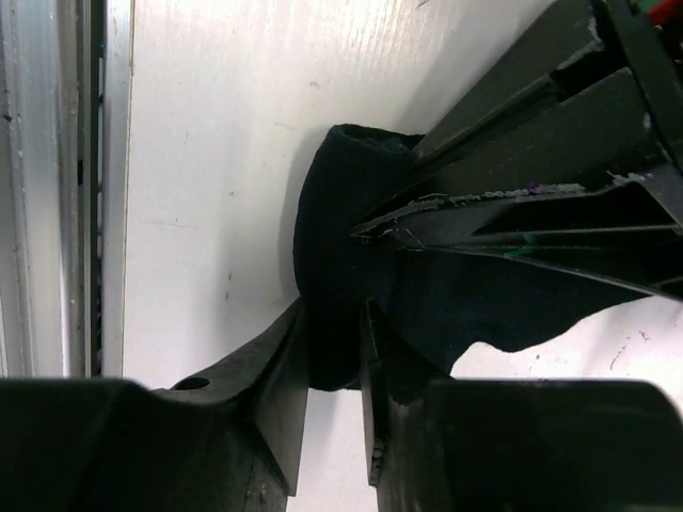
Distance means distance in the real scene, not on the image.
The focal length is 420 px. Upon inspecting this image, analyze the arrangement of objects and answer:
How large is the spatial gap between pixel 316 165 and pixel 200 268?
53mm

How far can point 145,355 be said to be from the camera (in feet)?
0.493

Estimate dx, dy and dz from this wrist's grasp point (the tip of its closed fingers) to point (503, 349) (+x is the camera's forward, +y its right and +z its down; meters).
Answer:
(0.018, 0.066, 0.020)

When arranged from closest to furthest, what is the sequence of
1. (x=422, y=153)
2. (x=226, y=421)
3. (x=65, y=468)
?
(x=65, y=468)
(x=226, y=421)
(x=422, y=153)

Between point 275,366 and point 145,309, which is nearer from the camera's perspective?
point 275,366

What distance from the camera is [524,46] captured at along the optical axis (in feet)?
0.321

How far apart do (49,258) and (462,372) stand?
16.1 cm

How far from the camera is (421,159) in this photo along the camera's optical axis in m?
0.116

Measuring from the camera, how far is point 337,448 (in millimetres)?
188

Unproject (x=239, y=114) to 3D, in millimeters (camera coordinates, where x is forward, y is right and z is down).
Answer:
(124, -33, -41)

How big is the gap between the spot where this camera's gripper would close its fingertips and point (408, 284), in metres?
0.027

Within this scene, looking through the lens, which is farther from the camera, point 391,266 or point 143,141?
point 391,266

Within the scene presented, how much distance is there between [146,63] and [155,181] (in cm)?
3.3

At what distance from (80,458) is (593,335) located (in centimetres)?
20.6

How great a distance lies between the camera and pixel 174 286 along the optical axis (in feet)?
0.464

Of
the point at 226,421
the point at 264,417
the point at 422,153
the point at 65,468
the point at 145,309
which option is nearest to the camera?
the point at 65,468

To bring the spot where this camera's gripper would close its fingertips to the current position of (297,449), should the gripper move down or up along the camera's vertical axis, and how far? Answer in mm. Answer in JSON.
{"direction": "down", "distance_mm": 36}

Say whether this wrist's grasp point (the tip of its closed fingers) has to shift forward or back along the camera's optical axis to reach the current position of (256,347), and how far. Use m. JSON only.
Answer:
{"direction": "back", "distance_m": 0.052}

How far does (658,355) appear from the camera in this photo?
0.667 ft

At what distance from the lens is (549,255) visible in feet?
0.396

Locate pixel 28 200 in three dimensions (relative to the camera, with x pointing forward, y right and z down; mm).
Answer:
(121, -94, -16)

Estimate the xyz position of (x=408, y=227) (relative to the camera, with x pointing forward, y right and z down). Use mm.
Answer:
(121, 17, -8)

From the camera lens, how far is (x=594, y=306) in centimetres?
15.9

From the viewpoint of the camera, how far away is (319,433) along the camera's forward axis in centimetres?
18.2

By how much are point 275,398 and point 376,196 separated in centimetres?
6.6

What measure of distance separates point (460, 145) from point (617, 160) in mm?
41

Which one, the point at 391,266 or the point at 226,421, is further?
the point at 391,266
